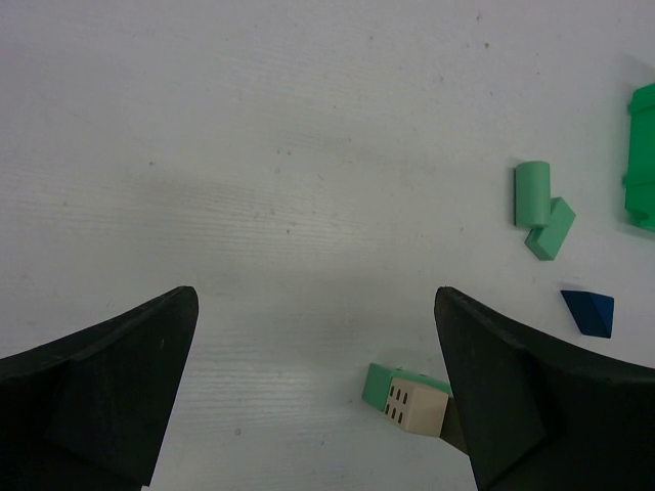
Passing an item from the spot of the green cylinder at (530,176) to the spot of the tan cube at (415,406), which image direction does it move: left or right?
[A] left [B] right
A
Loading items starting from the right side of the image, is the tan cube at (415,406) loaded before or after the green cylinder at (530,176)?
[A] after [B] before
A
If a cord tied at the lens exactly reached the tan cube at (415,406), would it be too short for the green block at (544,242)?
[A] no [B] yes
B
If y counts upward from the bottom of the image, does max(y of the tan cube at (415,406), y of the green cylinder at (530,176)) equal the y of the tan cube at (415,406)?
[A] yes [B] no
B
